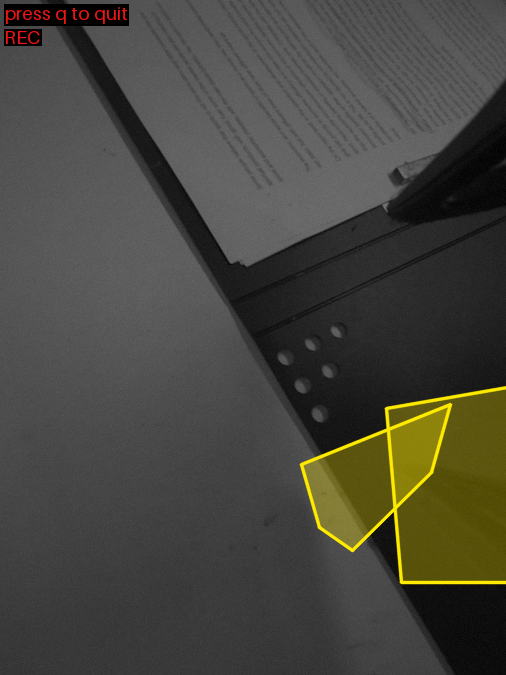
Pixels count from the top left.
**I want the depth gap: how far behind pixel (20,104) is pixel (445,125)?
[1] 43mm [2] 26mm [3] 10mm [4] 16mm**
[1]

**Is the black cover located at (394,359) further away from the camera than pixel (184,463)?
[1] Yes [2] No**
[1]

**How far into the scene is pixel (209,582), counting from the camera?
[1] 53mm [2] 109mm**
[2]

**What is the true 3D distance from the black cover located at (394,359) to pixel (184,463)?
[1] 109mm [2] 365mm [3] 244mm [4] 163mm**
[1]

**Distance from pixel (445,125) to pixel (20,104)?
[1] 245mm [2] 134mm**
[1]

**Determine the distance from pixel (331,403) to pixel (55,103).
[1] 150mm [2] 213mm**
[2]

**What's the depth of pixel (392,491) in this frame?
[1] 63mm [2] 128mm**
[2]

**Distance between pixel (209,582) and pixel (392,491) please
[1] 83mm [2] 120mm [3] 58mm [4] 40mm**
[1]

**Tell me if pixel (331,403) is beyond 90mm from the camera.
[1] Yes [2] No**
[1]

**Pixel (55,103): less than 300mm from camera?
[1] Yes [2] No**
[1]

